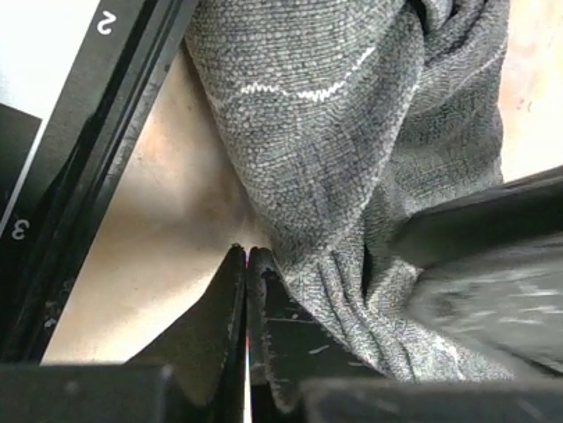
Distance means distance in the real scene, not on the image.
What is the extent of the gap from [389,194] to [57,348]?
92 mm

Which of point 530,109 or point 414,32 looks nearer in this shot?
point 414,32

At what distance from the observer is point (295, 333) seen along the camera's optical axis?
3.64 inches

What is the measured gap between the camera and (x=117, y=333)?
141mm

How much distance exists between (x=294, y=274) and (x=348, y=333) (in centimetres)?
3.0

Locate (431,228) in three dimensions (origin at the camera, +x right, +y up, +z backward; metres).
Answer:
(0.035, -0.004, -0.142)

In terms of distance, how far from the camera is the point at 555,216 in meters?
0.136

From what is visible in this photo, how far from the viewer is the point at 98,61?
93 millimetres

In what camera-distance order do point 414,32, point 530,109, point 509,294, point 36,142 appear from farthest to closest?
point 530,109 > point 414,32 > point 509,294 > point 36,142

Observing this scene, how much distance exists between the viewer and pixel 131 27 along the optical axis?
0.095m

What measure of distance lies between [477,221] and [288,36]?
0.060m

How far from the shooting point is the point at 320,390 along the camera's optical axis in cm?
3.4

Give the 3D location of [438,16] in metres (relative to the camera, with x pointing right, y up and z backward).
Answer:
(0.039, 0.049, -0.151)

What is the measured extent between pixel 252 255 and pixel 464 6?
0.091 m

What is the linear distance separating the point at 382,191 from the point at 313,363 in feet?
0.286

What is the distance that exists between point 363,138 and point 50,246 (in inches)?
2.98

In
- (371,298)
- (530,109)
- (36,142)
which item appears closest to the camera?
(36,142)

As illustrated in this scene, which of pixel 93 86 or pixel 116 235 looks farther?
pixel 116 235

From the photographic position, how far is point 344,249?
15.7 cm

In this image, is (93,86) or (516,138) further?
(516,138)

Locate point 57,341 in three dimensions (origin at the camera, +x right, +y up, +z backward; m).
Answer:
(-0.049, -0.028, -0.130)

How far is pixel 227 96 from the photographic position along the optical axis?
126 mm

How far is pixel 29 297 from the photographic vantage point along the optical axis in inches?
3.87
